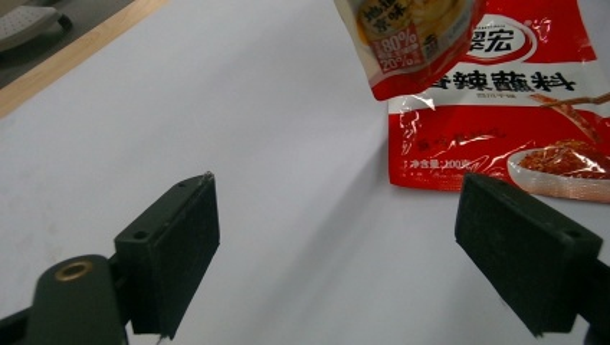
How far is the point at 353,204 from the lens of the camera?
212 millimetres

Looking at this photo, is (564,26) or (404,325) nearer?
(404,325)

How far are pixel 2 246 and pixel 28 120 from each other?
0.432 feet

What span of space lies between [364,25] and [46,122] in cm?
31.0

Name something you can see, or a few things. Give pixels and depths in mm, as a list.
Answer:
- red packet [504, 122]: 207 mm

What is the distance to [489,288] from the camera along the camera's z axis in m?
0.176

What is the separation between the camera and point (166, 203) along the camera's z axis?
0.077 metres

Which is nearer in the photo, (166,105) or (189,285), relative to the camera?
(189,285)

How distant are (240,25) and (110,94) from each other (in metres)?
0.149

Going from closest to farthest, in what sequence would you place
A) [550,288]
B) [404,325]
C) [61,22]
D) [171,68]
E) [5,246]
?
[550,288] < [404,325] < [5,246] < [171,68] < [61,22]

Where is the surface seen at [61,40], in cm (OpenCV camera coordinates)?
(-113.5, -61.2, 143.8)

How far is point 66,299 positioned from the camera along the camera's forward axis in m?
0.053

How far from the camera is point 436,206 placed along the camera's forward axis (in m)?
0.203

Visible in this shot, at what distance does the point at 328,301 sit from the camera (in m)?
0.184

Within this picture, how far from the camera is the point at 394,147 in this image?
21.6cm

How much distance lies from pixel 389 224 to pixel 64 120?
0.308 m

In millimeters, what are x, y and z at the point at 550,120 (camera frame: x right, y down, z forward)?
(163, -35, 206)

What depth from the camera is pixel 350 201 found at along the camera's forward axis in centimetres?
21.3
